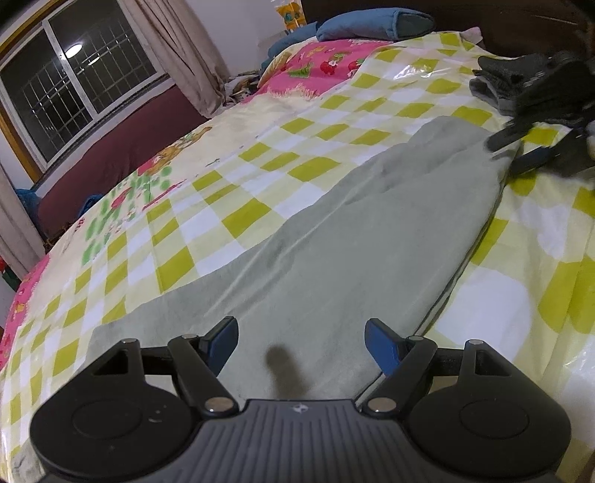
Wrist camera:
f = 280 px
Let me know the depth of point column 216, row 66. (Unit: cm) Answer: 169.6 centimetres
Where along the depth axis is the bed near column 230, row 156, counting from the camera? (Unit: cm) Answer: 54.0 centimetres
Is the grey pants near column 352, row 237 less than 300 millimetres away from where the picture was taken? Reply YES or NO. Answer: YES
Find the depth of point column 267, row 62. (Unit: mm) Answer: 1325 millimetres
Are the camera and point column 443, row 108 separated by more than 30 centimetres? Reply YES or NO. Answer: YES
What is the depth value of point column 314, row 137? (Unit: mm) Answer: 461 millimetres
